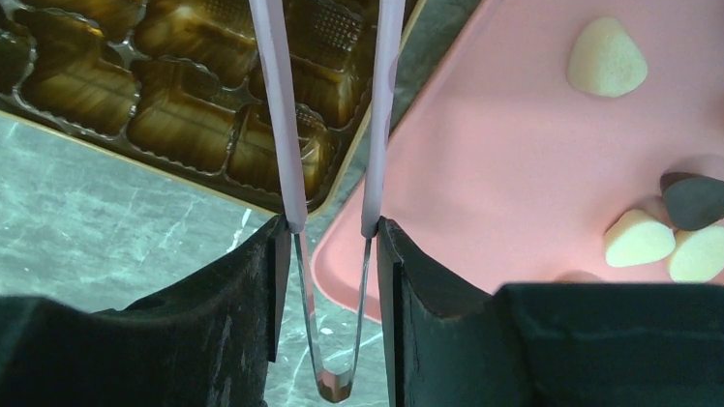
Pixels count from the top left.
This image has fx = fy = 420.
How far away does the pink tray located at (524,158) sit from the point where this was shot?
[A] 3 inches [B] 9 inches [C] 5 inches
B

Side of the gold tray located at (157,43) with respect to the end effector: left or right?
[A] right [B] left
B

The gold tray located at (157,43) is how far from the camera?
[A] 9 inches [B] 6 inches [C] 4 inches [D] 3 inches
B

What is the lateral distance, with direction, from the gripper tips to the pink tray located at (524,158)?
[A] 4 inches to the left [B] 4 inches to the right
B

